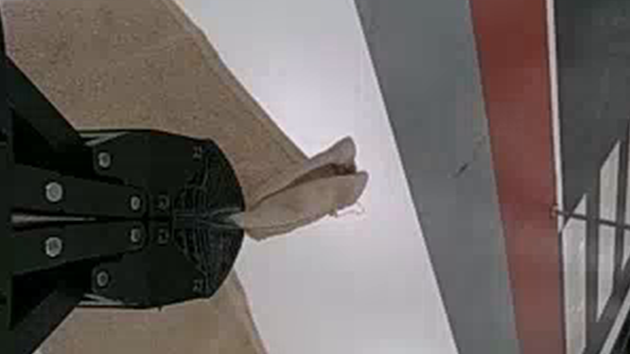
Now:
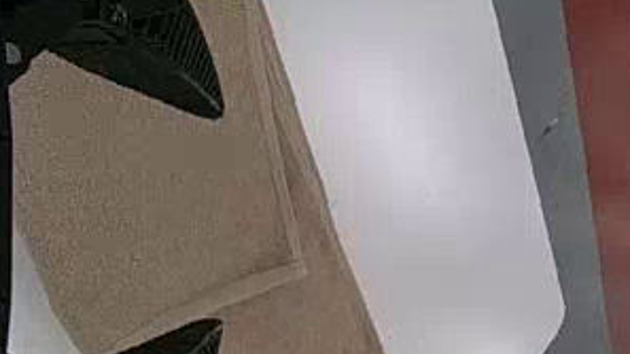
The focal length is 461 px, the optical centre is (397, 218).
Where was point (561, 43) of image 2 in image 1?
[476, 90]
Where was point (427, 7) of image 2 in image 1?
[334, 144]
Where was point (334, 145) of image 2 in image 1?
[254, 262]
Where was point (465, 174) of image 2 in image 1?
[367, 265]
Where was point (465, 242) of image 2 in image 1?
[367, 318]
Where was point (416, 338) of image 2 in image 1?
out of view
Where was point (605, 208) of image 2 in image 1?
[516, 236]
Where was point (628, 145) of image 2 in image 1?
[537, 178]
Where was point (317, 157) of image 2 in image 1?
[240, 274]
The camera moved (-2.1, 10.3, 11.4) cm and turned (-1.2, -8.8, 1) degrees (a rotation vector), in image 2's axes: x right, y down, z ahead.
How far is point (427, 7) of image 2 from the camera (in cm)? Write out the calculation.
Same point in image 1: (334, 144)
Lens distortion: small
Without the rotation = (334, 144) rotated by (1.2, 8.8, -1) degrees = (404, 135)
Parallax in y = 135 - 7 = 128 px
Pixels from centre = 135 - 218 = -83 px
Depth = (focal length * move down - pixels from centre * move ahead) / parallax = (461 * 10.3 - (-83) * 11.4) / 128 = (4748.3 - (-946.2)) / 128 = 5694.5 / 128 = 44.5 cm
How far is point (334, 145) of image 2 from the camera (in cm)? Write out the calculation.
Same point in image 1: (254, 262)
Lens distortion: small
Without the rotation = (254, 262) rotated by (1.2, 8.8, -1) degrees = (329, 253)
Parallax in y = 253 - 145 = 108 px
Pixels from centre = 253 - 218 = 35 px
Depth = (focal length * move down - pixels from centre * move ahead) / parallax = (461 * 10.3 - 35 * 11.4) / 108 = (4748.3 - 399) / 108 = 4349.3 / 108 = 40.3 cm
